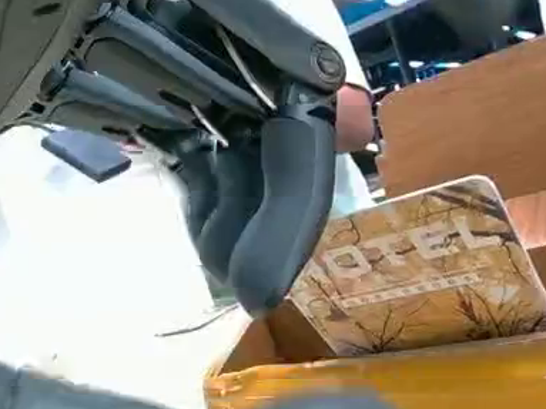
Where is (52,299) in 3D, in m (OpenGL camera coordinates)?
(-0.206, -0.092, -0.604)

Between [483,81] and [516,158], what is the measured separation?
0.04 metres

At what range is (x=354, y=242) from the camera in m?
0.12

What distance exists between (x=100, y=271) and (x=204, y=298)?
0.14m

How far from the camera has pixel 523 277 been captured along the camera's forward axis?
0.11 metres

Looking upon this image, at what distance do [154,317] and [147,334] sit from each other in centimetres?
2.1

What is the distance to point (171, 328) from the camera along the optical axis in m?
0.67

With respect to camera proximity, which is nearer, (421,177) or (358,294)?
(358,294)

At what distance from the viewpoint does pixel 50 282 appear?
607 millimetres

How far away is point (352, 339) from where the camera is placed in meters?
0.14

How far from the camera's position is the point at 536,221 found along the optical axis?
22.2 cm

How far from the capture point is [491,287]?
0.11 meters

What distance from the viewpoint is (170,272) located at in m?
0.71

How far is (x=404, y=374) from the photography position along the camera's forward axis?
12.6cm

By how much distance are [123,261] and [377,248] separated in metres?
0.58

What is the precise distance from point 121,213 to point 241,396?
0.55m

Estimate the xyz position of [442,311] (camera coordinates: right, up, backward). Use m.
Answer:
(0.035, -0.022, -0.121)

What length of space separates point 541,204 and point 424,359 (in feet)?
0.45

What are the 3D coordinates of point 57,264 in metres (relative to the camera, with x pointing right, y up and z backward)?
(-0.204, -0.059, -0.616)
